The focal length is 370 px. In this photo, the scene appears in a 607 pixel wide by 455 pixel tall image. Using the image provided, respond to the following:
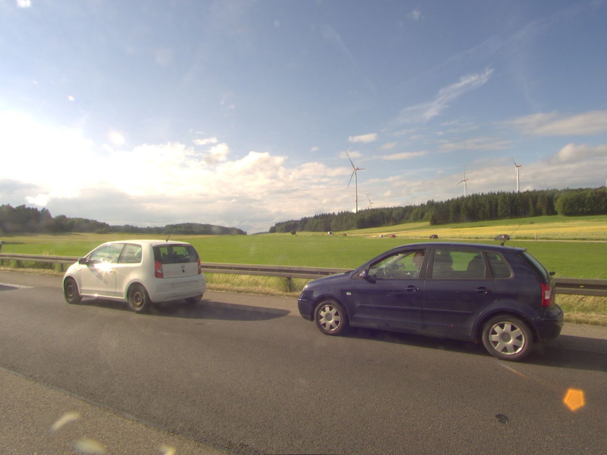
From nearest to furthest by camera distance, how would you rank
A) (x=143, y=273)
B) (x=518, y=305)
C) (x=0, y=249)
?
(x=518, y=305) < (x=143, y=273) < (x=0, y=249)

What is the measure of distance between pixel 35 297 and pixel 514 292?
35.3 feet

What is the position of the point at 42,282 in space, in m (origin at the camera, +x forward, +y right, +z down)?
(12.77, -9.00, 1.82)

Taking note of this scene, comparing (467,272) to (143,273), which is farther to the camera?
(143,273)

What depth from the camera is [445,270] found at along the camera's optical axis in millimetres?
6148

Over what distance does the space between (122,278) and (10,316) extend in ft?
6.76

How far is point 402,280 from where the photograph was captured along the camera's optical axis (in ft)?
21.6

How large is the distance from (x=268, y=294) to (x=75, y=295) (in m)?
4.58

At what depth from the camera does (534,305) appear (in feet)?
14.6

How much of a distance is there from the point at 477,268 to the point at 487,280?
0.34m

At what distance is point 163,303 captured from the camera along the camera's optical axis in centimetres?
858

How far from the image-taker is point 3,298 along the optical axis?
937cm

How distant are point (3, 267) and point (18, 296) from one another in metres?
11.0

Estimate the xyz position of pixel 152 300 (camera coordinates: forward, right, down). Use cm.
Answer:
(730, -297, 138)

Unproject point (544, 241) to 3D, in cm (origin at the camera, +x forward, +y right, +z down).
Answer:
(7865, 5088, 293)

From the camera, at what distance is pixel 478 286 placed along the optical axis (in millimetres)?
4772

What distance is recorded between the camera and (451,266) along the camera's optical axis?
563 cm

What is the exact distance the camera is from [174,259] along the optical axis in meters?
7.99

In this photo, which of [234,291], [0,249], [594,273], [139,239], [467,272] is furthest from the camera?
[594,273]

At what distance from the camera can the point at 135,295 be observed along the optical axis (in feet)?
24.9

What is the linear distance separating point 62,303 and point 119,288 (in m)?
1.92

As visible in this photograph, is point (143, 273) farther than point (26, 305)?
No
